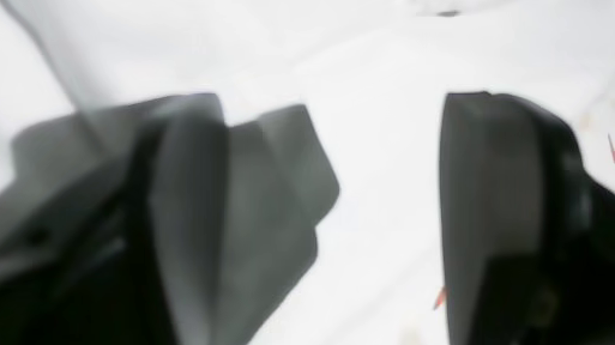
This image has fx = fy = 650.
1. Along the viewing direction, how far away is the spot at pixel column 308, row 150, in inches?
6.5 inches
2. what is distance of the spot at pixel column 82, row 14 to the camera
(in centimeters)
13.5 centimeters
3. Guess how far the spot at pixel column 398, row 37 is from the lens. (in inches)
7.5 inches
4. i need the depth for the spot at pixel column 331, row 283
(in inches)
6.4 inches
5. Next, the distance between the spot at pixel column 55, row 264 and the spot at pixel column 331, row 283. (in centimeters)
9.4 centimeters
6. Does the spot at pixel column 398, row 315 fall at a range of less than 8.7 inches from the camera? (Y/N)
Y
